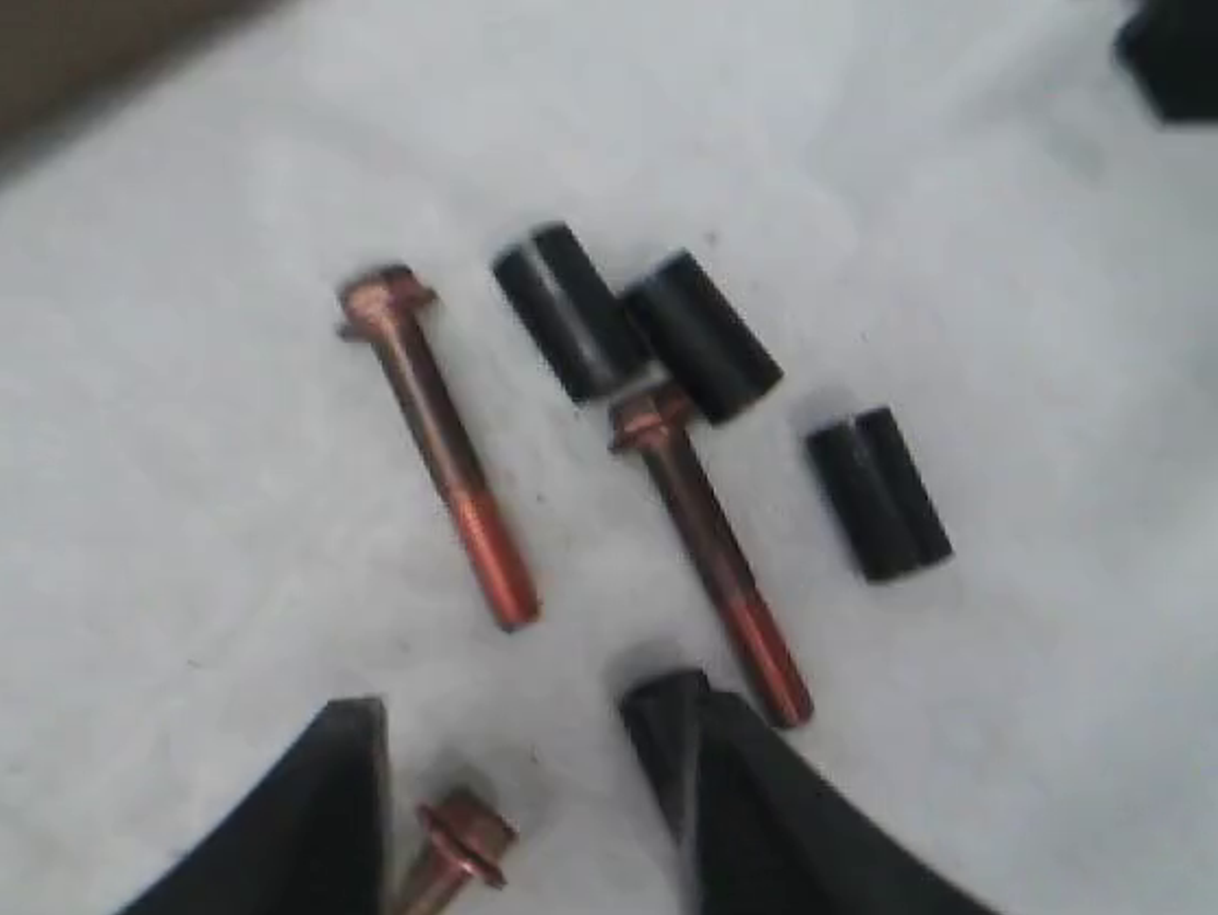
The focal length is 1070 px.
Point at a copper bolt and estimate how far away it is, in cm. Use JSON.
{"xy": [385, 298], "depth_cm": 20.8}
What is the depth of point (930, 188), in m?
0.25
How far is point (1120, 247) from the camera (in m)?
0.26
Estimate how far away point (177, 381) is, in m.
0.20
